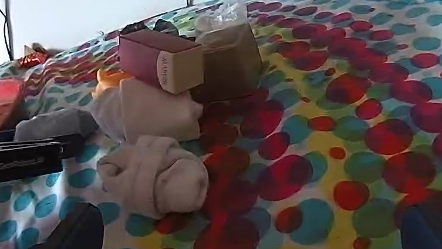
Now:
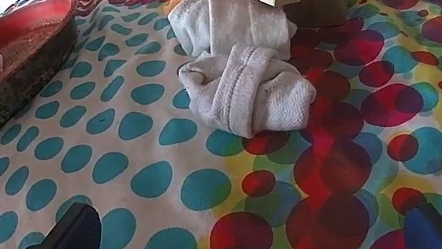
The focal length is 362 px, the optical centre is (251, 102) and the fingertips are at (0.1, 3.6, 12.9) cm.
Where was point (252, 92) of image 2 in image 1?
[150, 182]
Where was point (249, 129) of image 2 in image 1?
[155, 212]
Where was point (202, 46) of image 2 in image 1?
[118, 135]
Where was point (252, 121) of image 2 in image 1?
[156, 206]
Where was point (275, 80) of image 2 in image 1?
[170, 169]
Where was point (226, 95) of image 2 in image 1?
[130, 186]
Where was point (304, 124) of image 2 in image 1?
[199, 205]
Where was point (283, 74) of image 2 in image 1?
[178, 162]
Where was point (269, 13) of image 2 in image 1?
[173, 99]
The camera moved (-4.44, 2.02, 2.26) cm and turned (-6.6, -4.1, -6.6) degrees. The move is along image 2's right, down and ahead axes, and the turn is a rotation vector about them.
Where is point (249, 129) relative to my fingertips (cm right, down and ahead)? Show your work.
In image 1: (155, 212)
Lens distortion: too large to triangulate
Depth ≈ 17.5 cm
Right of the camera = (x - centre x) · depth / focal length = (249 - 251) · 17.5 / 362 = -0.1 cm
Down from the camera = (y - centre y) · depth / focal length = (129 - 102) · 17.5 / 362 = 1.3 cm
Offset = (right, down, depth) - fingertips = (-0.1, 1.3, 17.5) - (0.1, 3.6, 12.9) = (-0.2, -2.3, 4.6) cm
Between the fingers? no
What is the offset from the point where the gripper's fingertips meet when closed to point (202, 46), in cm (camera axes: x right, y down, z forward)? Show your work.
In image 1: (118, 135)
Lens distortion: too large to triangulate
Depth ≈ 22.2 cm
Right of the camera = (x - centre x) · depth / focal length = (202 - 251) · 22.2 / 362 = -3.0 cm
Down from the camera = (y - centre y) · depth / focal length = (46 - 102) · 22.2 / 362 = -3.4 cm
Offset = (right, down, depth) - fingertips = (-3.0, -3.4, 22.2) - (0.1, 3.6, 12.9) = (-3.1, -7.0, 9.3) cm
Between the fingers? no
